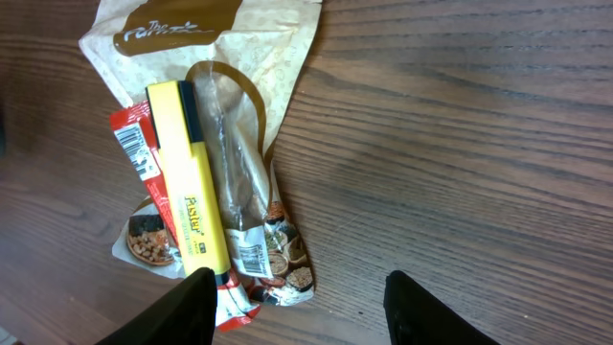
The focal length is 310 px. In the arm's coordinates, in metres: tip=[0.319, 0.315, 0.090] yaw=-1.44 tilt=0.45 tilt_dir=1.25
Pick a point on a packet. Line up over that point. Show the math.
Packet: at (231, 44)
Where the gripper would land: (370, 195)
Gap right in the image: about -0.065 m
Gap up in the image: about 0.080 m
Image right, in the arm's axes = (cos(yaw), sin(yaw)) = (cos(-1.44), sin(-1.44)) = (0.130, -0.991)
Image up, in the arm's axes = (-sin(yaw), cos(yaw)) = (0.991, 0.130)
Move = gap right * image right + gap up * image up = -0.065 * (0.130, -0.991) + 0.080 * (0.991, 0.130) = (0.071, 0.075) m
Goal = tip + move = (0.319, 0.315) + (0.071, 0.075) = (0.390, 0.390) m
Distance to move = sqrt(0.071^2 + 0.075^2) = 0.103 m
Already lined up (within 0.02 m)? 0.103 >= 0.02, so no
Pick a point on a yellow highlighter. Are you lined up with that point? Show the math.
Yellow highlighter: at (182, 149)
Where the gripper would land: (370, 195)
Gap right in the image: about -0.090 m
Gap up in the image: about 0.028 m
Image right, in the arm's axes = (cos(yaw), sin(yaw)) = (cos(-1.44), sin(-1.44)) = (0.130, -0.991)
Image up, in the arm's axes = (-sin(yaw), cos(yaw)) = (0.991, 0.130)
Move = gap right * image right + gap up * image up = -0.090 * (0.130, -0.991) + 0.028 * (0.991, 0.130) = (0.016, 0.093) m
Goal = tip + move = (0.319, 0.315) + (0.016, 0.093) = (0.335, 0.408) m
Distance to move = sqrt(0.016^2 + 0.093^2) = 0.094 m
Lined up (within 0.02 m)? 0.094 >= 0.02, so no
